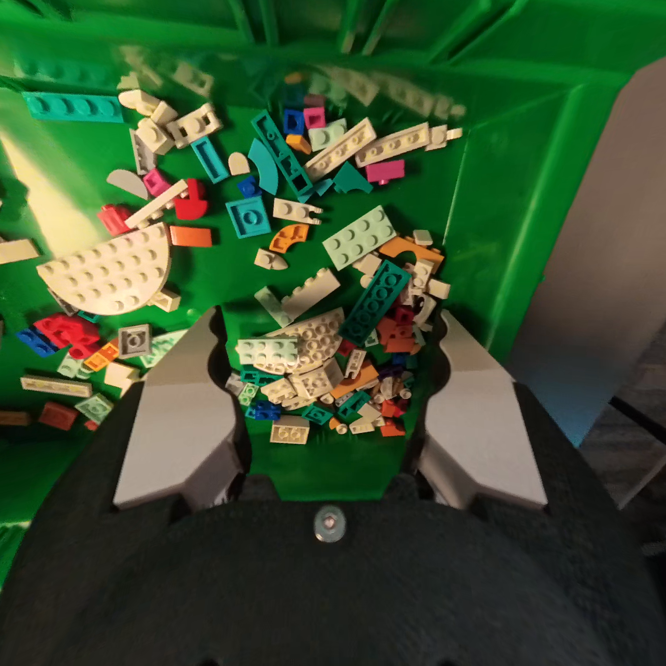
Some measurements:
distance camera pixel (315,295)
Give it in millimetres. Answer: 145 mm.
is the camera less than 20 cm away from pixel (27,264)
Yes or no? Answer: Yes.
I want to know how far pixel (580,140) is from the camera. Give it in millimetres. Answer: 86 mm.
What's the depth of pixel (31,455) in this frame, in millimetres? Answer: 171 mm.
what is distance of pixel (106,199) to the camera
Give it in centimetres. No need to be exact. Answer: 12 cm.
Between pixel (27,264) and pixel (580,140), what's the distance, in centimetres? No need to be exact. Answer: 22 cm.
